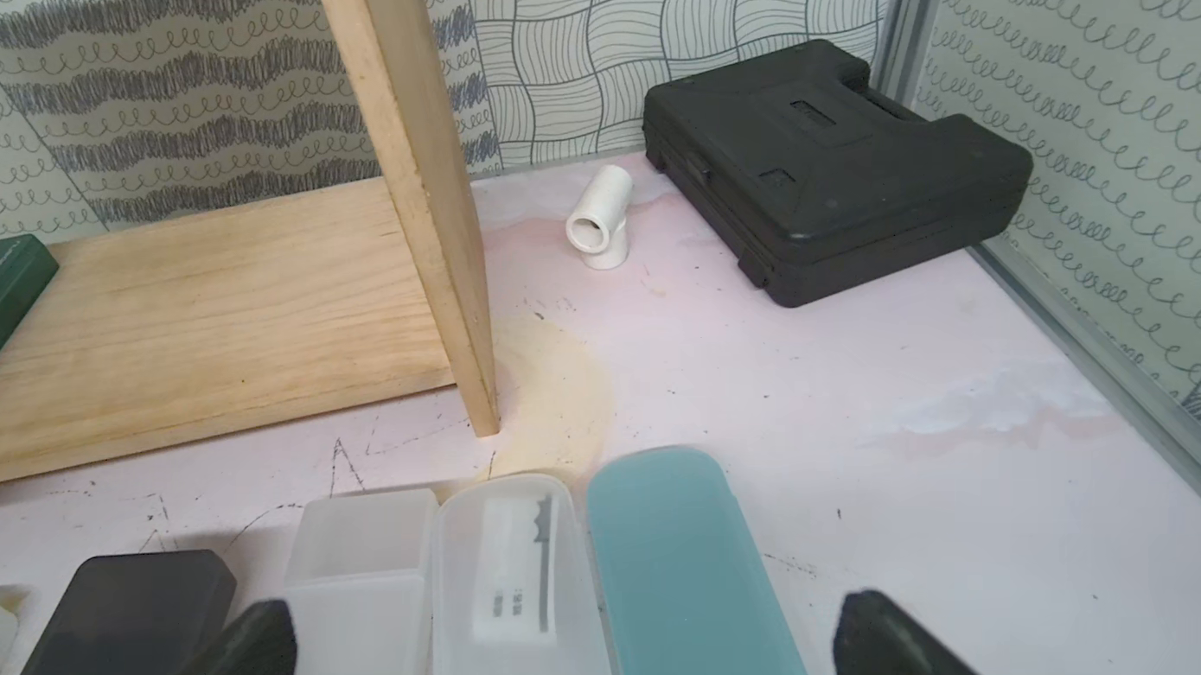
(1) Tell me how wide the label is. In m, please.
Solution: 0.037 metres
